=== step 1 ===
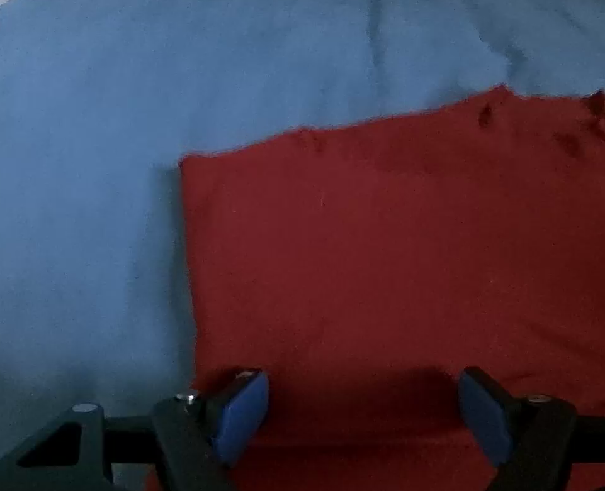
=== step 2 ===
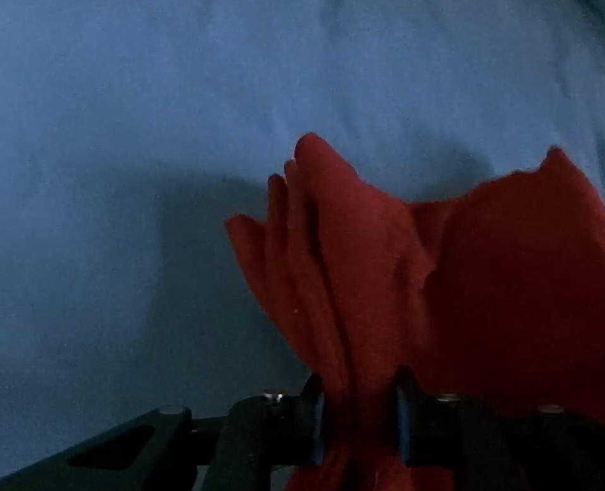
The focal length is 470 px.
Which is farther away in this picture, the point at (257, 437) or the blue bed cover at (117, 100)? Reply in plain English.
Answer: The blue bed cover at (117, 100) is farther.
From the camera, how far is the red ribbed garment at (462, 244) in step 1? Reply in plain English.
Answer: I'd say 7.7 inches.
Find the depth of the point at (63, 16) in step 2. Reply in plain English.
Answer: Looks like 13.1 inches.
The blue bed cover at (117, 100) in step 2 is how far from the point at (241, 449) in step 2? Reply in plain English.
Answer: Looks like 10.6 inches.
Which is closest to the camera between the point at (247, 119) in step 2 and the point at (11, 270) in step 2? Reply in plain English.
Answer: Pretty sure it's the point at (11, 270) in step 2.
